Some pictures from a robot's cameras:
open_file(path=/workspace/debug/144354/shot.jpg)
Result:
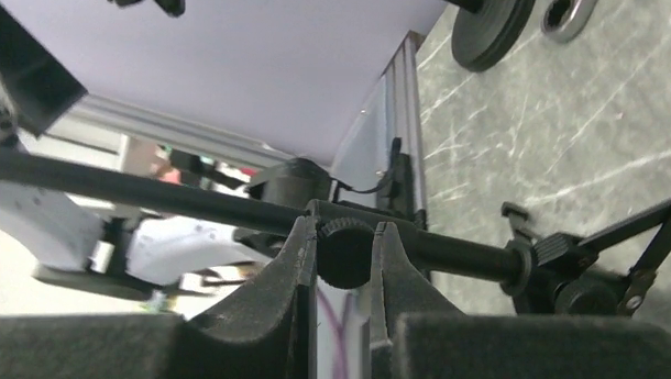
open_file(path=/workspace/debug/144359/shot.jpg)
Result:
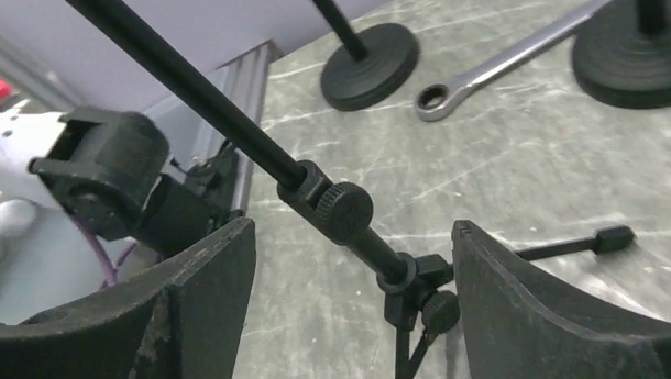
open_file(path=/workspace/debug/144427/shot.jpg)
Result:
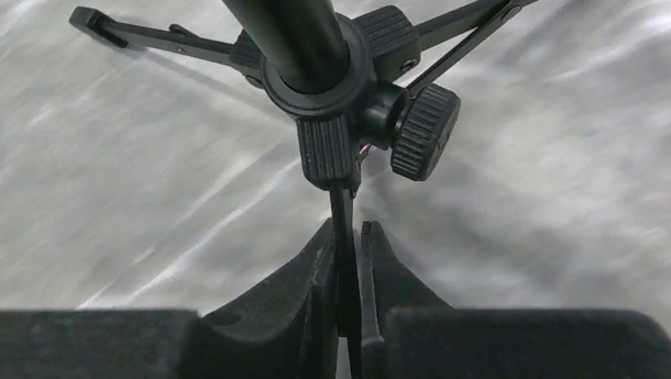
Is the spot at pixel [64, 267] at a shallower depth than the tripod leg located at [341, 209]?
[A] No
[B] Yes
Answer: A
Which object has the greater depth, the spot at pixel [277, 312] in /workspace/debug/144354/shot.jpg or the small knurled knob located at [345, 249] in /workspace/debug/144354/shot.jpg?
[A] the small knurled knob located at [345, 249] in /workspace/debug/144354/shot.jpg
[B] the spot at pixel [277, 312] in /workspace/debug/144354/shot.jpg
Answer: A
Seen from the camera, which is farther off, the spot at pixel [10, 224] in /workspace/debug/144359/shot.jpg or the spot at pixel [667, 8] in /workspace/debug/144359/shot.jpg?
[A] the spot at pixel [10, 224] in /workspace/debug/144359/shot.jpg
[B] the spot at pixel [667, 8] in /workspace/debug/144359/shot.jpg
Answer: A
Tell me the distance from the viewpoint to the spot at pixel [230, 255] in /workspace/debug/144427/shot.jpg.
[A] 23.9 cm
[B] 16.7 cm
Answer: B
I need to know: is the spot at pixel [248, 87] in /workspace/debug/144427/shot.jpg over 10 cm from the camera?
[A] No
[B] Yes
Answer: B
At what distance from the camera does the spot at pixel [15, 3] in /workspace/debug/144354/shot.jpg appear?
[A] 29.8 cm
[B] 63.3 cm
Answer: B
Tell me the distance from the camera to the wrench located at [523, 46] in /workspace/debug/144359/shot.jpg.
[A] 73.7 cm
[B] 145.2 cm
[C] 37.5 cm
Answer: C
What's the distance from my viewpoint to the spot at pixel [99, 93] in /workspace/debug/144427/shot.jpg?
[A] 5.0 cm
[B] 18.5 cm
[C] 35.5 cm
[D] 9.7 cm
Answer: B
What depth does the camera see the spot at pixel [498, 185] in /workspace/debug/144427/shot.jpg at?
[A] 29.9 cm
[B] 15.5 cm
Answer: B
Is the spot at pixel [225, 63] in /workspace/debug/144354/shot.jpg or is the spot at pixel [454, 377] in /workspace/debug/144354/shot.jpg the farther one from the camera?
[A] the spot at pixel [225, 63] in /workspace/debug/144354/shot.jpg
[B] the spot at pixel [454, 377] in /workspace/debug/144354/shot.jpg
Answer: A
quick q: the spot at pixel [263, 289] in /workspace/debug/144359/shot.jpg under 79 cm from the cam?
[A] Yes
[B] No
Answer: A
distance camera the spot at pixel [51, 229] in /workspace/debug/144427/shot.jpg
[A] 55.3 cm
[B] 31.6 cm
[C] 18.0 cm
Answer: C
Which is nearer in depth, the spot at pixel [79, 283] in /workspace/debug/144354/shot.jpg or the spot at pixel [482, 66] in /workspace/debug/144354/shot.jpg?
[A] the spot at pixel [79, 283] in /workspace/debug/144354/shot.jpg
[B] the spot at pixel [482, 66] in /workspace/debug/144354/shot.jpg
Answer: B
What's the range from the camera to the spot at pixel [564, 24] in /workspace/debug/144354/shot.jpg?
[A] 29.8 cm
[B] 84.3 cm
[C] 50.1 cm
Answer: A
